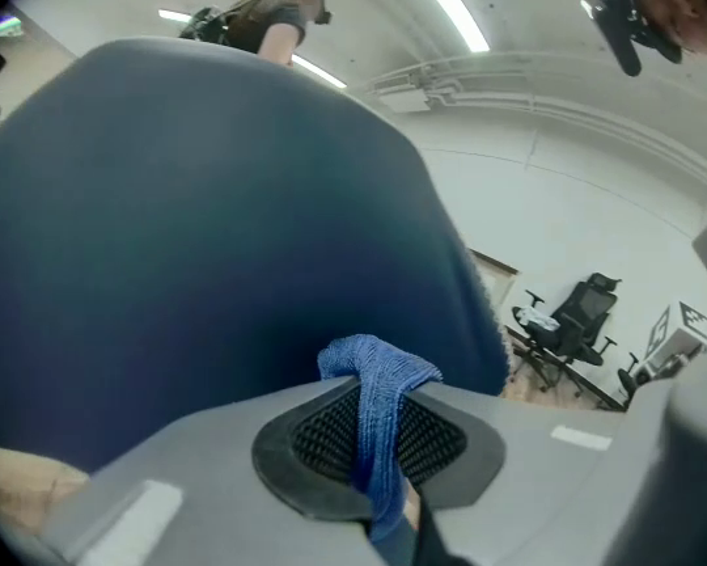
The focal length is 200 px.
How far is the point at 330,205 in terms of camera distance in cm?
11.0

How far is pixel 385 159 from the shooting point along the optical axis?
4.85 inches

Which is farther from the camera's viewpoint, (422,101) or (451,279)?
(422,101)

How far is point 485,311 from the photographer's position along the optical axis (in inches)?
5.86

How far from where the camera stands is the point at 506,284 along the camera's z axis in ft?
2.456

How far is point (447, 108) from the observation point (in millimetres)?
2541

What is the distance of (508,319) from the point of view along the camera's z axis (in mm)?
2107

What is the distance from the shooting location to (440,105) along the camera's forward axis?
252.0 cm

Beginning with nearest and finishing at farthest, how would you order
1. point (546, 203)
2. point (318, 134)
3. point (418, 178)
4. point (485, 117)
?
point (318, 134), point (418, 178), point (546, 203), point (485, 117)

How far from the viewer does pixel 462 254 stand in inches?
5.94

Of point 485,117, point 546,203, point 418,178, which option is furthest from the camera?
point 485,117

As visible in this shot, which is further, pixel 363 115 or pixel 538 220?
pixel 538 220

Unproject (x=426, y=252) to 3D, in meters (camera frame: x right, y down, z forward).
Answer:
(0.053, -0.023, 0.138)

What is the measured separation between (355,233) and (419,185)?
0.073m

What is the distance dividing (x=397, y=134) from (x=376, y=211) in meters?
0.072

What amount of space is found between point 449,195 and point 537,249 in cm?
150.3

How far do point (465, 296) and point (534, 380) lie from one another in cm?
204.1

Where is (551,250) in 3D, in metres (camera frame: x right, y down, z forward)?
(2.370, -0.378, 1.693)

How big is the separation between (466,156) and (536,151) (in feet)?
3.373

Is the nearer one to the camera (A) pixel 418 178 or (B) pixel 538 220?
(A) pixel 418 178

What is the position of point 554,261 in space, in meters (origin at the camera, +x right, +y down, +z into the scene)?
(2.385, -0.248, 1.675)

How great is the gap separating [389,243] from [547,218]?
9.585 feet

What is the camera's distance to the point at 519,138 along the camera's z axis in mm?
1806
